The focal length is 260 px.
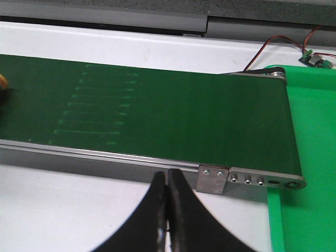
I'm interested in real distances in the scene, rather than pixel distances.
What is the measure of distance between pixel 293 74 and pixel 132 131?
293 mm

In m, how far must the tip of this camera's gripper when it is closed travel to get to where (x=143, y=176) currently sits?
0.23

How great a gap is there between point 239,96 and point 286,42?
25.5 centimetres

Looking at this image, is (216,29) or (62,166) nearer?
(62,166)

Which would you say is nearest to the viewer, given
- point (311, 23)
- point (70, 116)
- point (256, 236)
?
point (256, 236)

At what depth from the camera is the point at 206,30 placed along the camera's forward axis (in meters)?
0.54

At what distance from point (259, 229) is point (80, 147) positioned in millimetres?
231

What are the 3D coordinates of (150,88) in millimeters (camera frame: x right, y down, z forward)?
(-23, -44, 357)

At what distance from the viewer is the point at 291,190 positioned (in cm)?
33.2

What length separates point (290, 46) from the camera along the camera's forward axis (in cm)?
51.7

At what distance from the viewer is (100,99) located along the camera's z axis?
1.136ft

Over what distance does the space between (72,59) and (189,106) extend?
0.29 meters

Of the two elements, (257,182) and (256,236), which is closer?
(257,182)

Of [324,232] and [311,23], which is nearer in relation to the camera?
[324,232]

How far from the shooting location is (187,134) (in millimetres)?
311

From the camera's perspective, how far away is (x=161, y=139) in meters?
0.31

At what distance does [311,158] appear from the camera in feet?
1.18

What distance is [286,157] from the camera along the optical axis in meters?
0.29

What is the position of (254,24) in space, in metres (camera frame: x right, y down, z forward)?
(0.172, -0.186, 0.508)

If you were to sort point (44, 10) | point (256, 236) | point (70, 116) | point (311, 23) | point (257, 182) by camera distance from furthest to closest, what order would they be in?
point (44, 10) > point (311, 23) > point (70, 116) > point (256, 236) > point (257, 182)

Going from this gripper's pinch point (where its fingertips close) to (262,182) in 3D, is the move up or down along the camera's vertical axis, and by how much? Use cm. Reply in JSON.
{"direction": "down", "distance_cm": 3.5}

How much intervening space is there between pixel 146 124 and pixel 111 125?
1.72 inches

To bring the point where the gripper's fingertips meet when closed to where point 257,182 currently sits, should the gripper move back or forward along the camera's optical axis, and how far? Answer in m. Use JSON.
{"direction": "forward", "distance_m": 0.166}

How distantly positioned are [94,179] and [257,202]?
0.21 meters

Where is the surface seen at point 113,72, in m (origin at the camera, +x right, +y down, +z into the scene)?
(-0.077, -0.069, 0.376)

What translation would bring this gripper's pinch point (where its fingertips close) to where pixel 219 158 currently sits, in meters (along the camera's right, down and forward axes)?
(0.057, 0.012, 0.173)

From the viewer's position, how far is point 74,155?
0.31 metres
